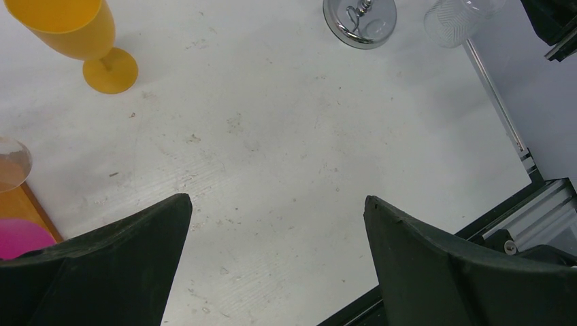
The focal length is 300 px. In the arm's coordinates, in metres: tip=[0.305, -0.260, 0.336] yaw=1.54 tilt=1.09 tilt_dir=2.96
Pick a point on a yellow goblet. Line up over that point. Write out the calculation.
Yellow goblet: at (71, 24)
Spot straight below the gripper: (230, 213)
Offset right in the image ≈ -0.184 m
Offset up in the image ≈ 0.190 m
Image right, in the arm's axes = (cos(yaw), sin(yaw)) = (cos(1.54), sin(1.54)) = (0.031, 1.000)
Image up, in the arm's axes = (-sin(yaw), cos(yaw)) = (-1.000, 0.031)
Move = offset right · image right + offset up · image up = -0.184 · (0.031, 1.000) + 0.190 · (-1.000, 0.031) = (-0.196, -0.178) m
Target = tip + move = (0.305, -0.260) + (-0.196, -0.178) = (0.109, -0.438) m
Distance to move = √((-0.196)² + (-0.178)²) = 0.265 m
Lined up before moving (within 0.02 m)? 0.265 ≥ 0.02, so no
